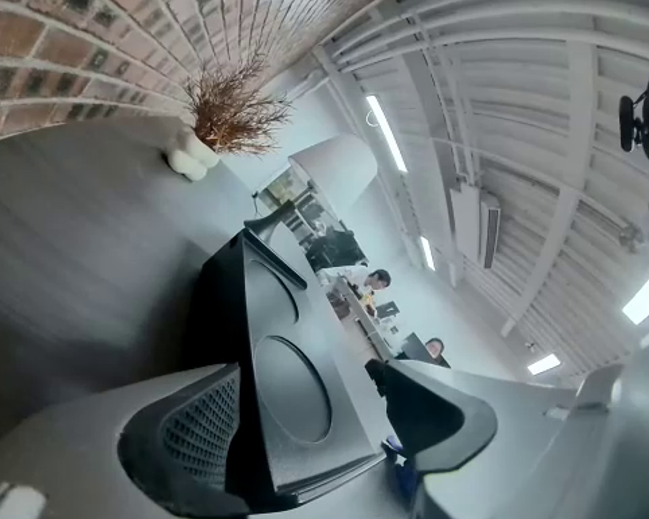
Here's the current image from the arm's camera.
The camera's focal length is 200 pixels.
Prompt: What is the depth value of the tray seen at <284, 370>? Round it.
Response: 13 centimetres

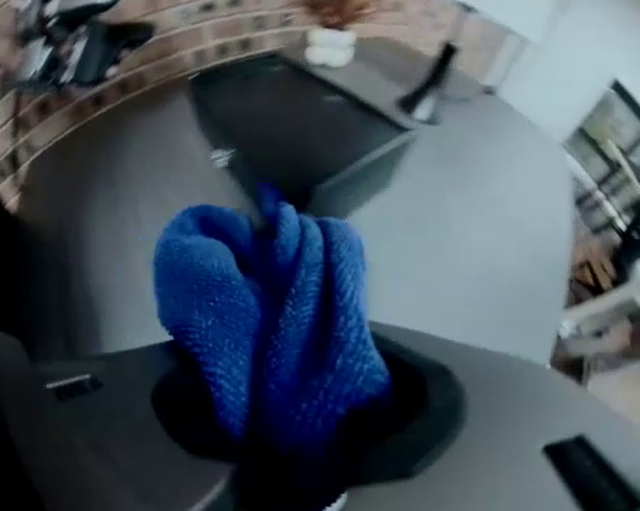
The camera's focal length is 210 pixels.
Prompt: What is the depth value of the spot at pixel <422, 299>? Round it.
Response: 21 centimetres

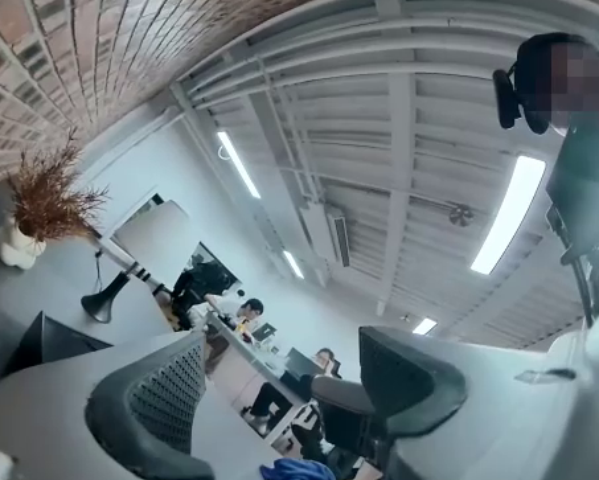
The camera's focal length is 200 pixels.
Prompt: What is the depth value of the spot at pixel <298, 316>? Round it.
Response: 433 centimetres

